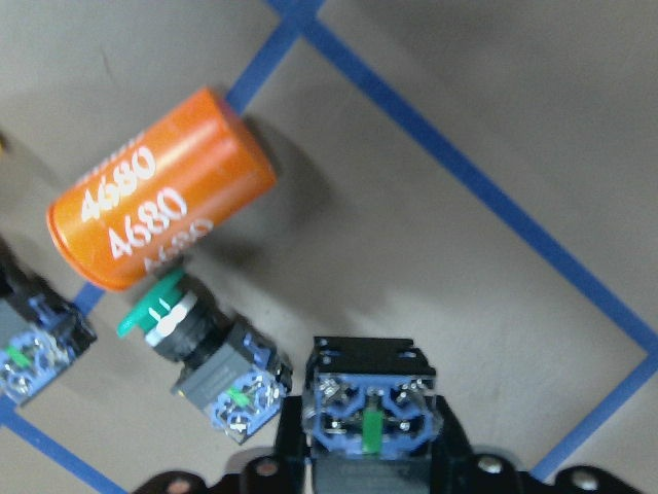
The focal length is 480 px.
Based on this photo, what's the distance between pixel x=499, y=23 and pixel x=28, y=131 in millimetres? Leave out the unit.
223
Pixel x=640, y=243 — depth in millimetres? Leave out the unit.
233
How far is pixel x=17, y=279 located from pixel x=17, y=23 in millimetres? Leave out the unit.
119
